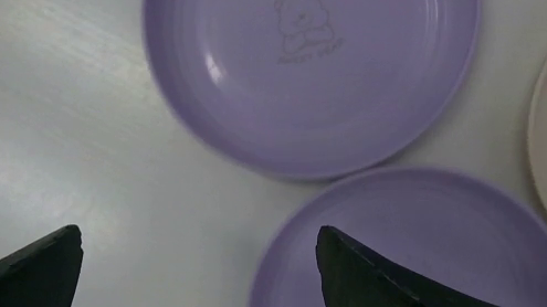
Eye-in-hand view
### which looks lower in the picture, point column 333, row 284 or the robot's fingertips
point column 333, row 284

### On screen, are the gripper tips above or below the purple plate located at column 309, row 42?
below

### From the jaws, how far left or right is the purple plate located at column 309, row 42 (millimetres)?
right: 67

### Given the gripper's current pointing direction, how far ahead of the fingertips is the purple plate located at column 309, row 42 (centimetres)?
16.8

